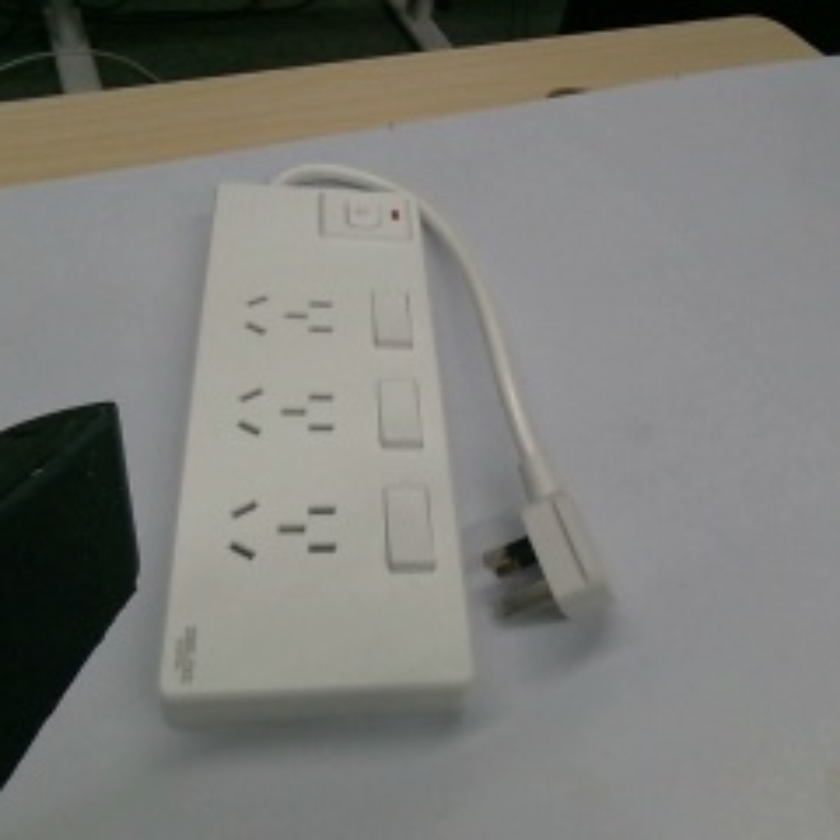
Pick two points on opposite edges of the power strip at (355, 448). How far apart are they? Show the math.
True size ≈ 8.3 cm
Edges: (187, 448), (446, 448)
Apparent size = 446 - 187 = 259 px
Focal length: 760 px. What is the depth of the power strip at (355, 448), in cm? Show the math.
Distance = focal length · true size / apparent size = 760 · 8.3 / 259 = 24.4 cm
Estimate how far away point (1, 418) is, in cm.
26.4
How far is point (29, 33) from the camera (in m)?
1.540
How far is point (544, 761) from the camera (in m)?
0.224
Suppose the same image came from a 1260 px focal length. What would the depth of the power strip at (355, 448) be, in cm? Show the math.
Distance = focal length · true size / apparent size = 1260 · 8.3 / 259 = 40.4 cm
